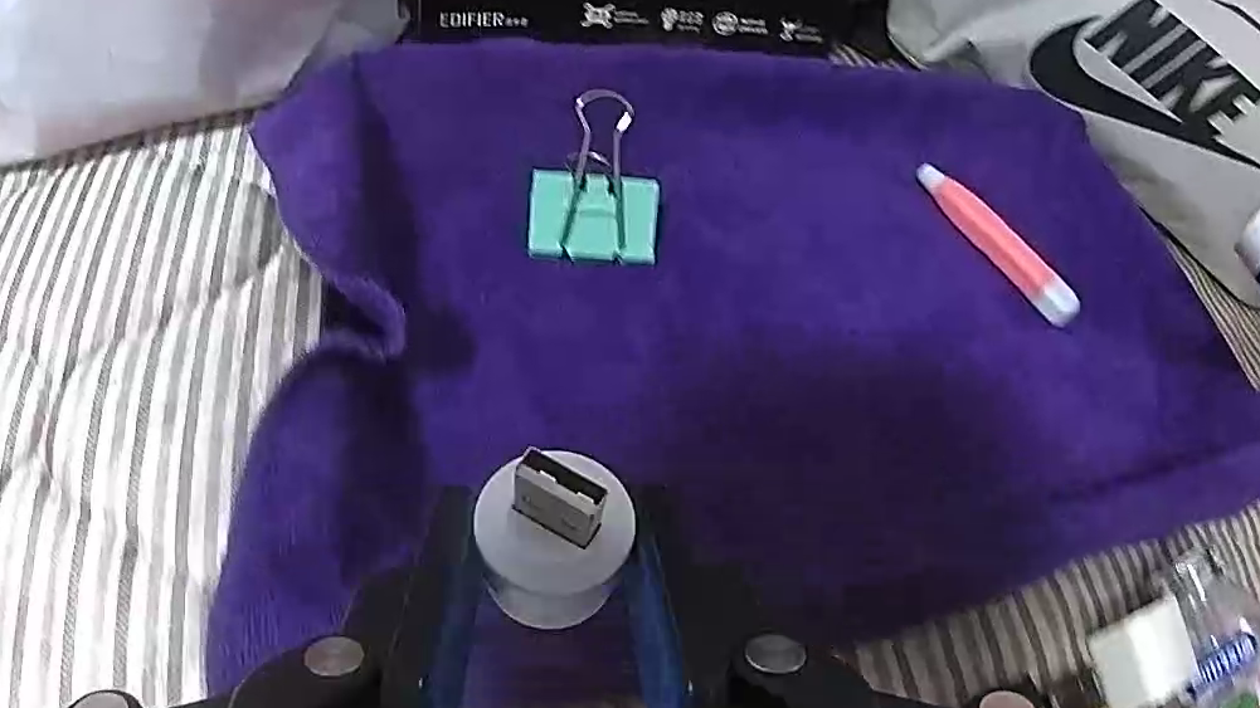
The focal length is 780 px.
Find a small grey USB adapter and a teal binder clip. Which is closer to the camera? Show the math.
Small grey USB adapter: at (553, 536), depth ≈ 10.0 cm
Teal binder clip: at (594, 219), depth ≈ 24.9 cm
Compare the depths: 10.0 < 24.9
Closer: small grey USB adapter
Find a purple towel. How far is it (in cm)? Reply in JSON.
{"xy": [815, 345], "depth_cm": 24.0}
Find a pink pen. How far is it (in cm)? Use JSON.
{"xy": [1000, 244], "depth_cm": 27.0}
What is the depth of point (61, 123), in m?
0.247
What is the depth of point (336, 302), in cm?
19.4
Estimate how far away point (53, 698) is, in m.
0.149
